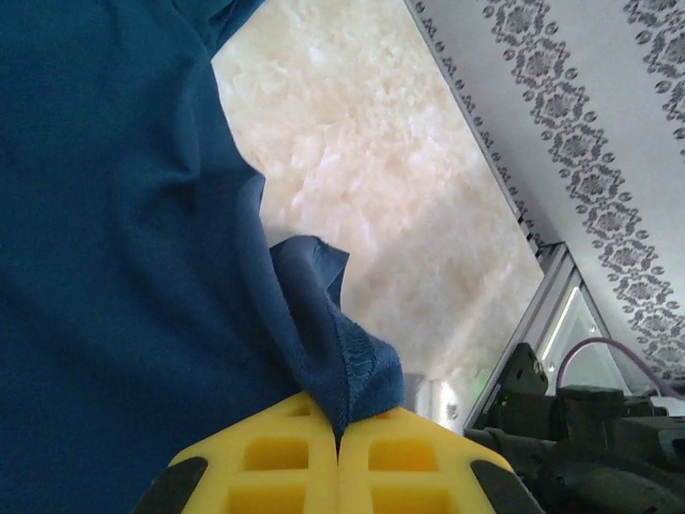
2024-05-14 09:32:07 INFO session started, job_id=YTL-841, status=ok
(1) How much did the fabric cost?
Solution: I can't tell the price of the fabric from a photo.
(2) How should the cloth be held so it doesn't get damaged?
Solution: Gently, without tugging hard
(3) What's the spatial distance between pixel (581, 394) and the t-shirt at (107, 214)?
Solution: ~39.5cm
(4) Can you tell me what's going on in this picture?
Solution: A yellow gripper is pinching the edge of a piece of dark blue fabric on a pale, marbled surface, with patterned wallpaper or paneling and some black equipment off to the right.
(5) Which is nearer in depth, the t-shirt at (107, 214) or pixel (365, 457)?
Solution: Pixel (365, 457)
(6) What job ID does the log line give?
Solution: YTL-841
